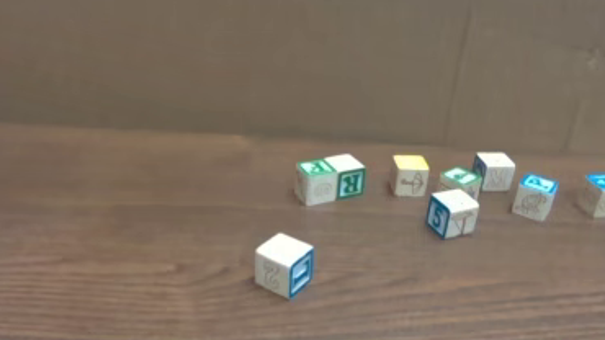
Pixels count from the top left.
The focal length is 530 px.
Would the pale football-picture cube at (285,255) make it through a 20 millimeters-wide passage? No.
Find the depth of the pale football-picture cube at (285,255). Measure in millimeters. 367 millimeters.
